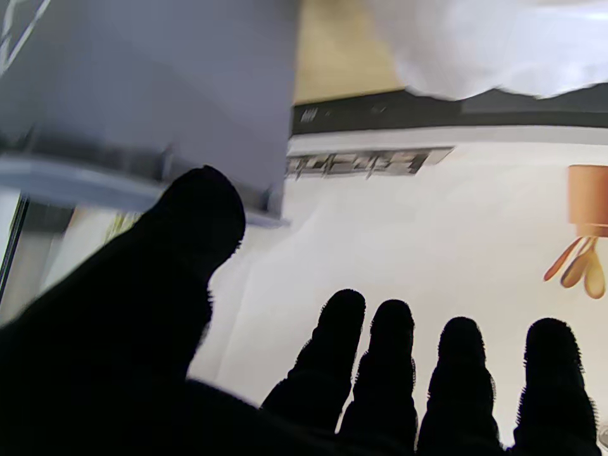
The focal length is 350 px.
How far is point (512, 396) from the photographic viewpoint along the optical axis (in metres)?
0.357

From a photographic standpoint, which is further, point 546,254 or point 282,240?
point 282,240

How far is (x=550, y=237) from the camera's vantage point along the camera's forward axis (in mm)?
387

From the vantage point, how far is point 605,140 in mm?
382

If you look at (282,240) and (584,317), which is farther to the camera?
(282,240)

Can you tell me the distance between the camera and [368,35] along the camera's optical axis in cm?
38.8

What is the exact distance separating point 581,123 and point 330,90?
34.1 cm

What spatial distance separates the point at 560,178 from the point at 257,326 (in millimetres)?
463

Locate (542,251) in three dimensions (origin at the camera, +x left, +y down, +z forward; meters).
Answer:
(-0.286, 0.028, 0.387)

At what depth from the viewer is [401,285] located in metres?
0.450

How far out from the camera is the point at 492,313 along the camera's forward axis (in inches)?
15.36

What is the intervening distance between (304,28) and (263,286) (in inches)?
14.18

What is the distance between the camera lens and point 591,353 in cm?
33.5

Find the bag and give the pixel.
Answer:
[517,44]

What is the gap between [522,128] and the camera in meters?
0.427

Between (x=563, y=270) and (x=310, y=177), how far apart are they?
374mm

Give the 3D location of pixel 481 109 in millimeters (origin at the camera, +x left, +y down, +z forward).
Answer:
(-247, -164, 460)

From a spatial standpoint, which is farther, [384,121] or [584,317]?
[384,121]
